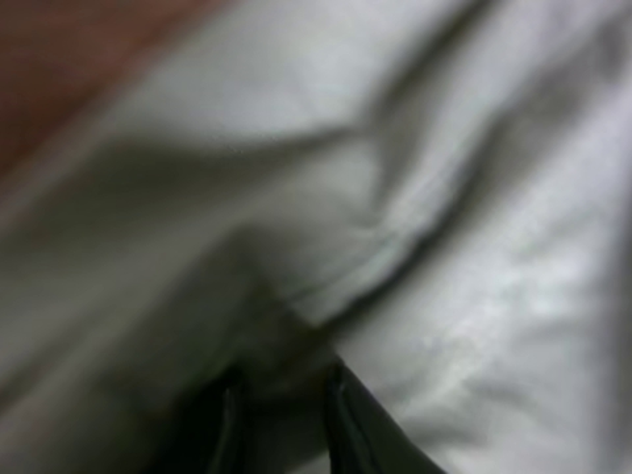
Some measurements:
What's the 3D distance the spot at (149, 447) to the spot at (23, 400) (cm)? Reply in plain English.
I'd say 2.9 centimeters.

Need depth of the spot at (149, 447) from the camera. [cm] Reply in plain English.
9.1 centimeters.

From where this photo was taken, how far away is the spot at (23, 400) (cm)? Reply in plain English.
Looks like 8.6 centimeters.

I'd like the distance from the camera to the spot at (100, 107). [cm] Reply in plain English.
It's 9.4 centimeters away.

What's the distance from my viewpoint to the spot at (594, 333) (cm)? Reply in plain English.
It's about 12.9 centimeters away.

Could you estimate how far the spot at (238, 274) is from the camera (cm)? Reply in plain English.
About 9.9 centimeters.

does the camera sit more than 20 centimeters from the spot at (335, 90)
Nope.

